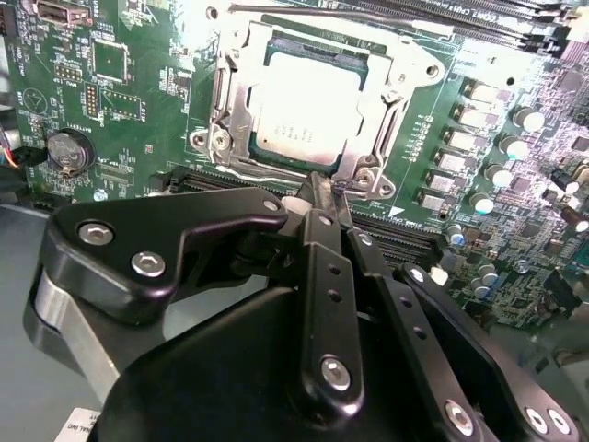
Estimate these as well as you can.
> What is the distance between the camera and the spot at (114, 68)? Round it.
Depth: 17 cm.
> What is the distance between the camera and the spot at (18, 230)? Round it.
Depth: 19 cm.
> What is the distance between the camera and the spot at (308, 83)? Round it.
Depth: 15 cm.
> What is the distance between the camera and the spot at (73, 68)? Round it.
Depth: 17 cm.
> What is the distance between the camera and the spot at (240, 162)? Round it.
Depth: 17 cm.
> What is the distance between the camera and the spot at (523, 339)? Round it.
Depth: 21 cm.
